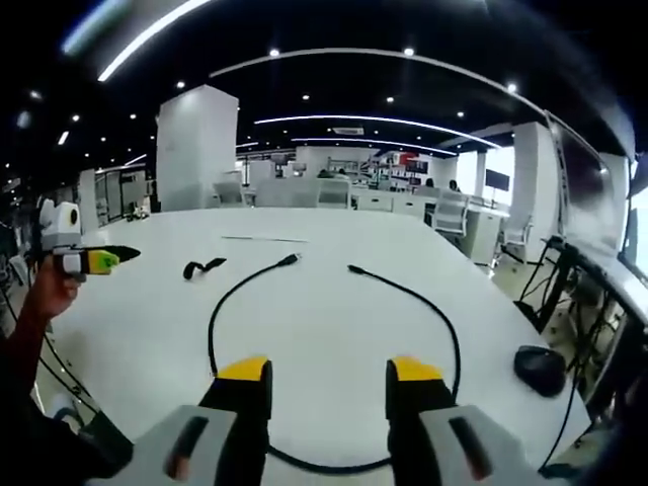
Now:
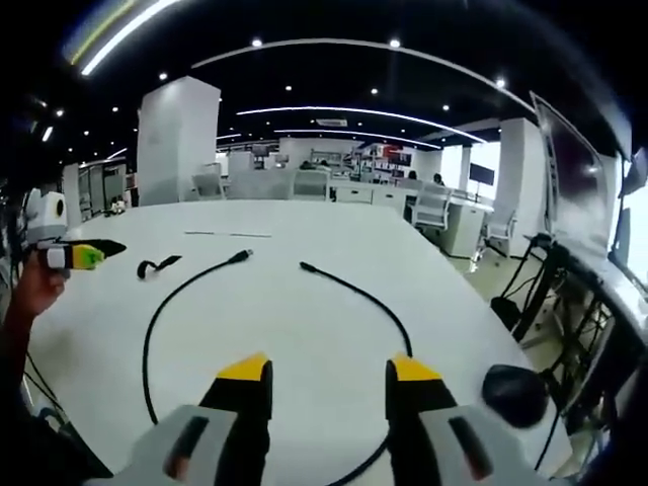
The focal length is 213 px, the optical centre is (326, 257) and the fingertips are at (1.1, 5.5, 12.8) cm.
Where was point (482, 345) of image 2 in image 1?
[509, 331]
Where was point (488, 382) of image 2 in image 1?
[519, 357]
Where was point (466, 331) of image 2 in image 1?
[495, 321]
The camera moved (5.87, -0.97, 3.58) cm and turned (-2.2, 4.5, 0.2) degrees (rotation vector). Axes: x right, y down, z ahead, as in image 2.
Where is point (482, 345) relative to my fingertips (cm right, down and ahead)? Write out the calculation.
In image 1: (509, 331)
Lens distortion: too large to triangulate
Depth by eye ~ 20.6 cm
Right of the camera ~ 20.5 cm
Down from the camera ~ 11.6 cm
From the fingertips = (right, down, depth) - fingertips = (20.5, 11.6, 20.6) - (1.1, 5.5, 12.8) = (19.4, 6.1, 7.8) cm
Between the fingers? no
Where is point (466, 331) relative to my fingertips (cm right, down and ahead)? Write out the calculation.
In image 1: (495, 321)
Lens distortion: too large to triangulate
Depth by eye ~ 23.4 cm
Right of the camera ~ 19.2 cm
Down from the camera ~ 10.2 cm
From the fingertips = (right, down, depth) - fingertips = (19.2, 10.2, 23.4) - (1.1, 5.5, 12.8) = (18.1, 4.7, 10.6) cm
Between the fingers? no
